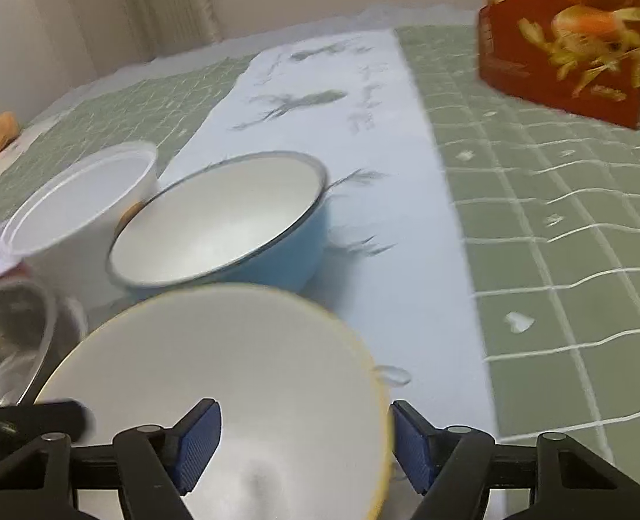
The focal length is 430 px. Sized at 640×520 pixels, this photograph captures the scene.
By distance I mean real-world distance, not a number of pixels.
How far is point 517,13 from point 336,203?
1.147 ft

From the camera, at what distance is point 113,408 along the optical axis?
0.518 feet

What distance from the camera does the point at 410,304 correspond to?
0.243 metres

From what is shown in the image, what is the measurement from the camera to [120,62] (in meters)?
1.858

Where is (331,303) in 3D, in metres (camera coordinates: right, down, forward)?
(0.007, 0.025, 0.256)

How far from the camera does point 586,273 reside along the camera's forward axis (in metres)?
0.232

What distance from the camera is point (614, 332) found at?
7.63 inches

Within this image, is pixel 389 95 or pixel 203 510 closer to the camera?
pixel 203 510

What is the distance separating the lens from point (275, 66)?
0.753 m

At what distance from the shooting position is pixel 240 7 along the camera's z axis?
6.250 feet

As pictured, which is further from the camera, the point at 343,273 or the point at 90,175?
the point at 90,175

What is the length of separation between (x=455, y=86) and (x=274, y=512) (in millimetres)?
531

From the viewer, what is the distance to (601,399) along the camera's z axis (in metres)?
0.167

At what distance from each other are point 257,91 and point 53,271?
0.491 m

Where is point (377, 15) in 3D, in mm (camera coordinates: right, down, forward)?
(155, -649, 1012)

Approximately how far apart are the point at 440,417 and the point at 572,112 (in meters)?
0.415

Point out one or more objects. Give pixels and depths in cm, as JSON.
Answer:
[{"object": "yellow-rimmed white bowl", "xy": [226, 379], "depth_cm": 16.2}, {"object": "green tablecloth", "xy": [587, 239], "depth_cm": 25.4}, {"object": "red snack box", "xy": [570, 17], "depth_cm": 37.5}]

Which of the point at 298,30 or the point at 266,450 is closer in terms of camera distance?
the point at 266,450
